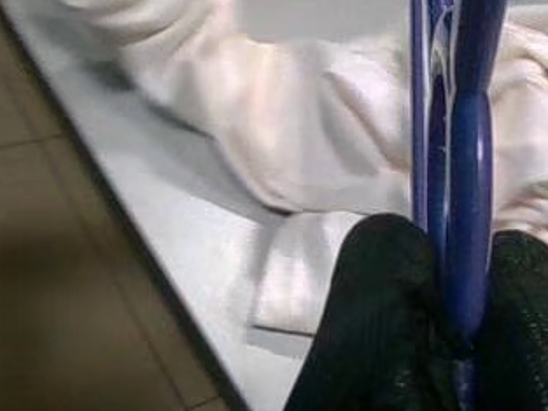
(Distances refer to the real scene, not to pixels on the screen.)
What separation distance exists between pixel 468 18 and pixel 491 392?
0.036 m

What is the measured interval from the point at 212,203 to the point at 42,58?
109 mm

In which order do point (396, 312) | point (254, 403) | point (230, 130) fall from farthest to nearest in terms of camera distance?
point (230, 130)
point (254, 403)
point (396, 312)

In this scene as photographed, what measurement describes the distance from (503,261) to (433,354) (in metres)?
0.017

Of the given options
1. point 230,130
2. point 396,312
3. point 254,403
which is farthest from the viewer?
point 230,130

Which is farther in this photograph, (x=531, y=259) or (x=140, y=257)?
(x=140, y=257)

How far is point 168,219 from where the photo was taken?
0.321 meters

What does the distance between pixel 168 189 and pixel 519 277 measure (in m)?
0.269

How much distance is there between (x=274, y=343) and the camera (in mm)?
288

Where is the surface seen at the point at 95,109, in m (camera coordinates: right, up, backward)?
(-0.081, 0.045, -0.342)

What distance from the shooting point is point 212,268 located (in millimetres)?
309

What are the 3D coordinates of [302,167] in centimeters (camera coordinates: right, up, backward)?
(1.3, 1.8, -32.4)

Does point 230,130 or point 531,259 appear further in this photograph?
point 230,130

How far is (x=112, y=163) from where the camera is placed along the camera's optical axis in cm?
32.7

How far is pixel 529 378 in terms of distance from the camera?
0.061 meters

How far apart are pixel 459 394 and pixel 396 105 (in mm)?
242

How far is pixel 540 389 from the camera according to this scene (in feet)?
0.197

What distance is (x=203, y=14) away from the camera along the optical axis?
0.332 meters

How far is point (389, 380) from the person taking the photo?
0.060 m

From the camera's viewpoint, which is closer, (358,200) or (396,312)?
(396,312)

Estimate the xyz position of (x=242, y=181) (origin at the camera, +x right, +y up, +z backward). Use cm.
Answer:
(-1.4, 1.1, -32.5)

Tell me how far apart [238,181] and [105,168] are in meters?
0.057

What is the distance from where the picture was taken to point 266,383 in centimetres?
27.4
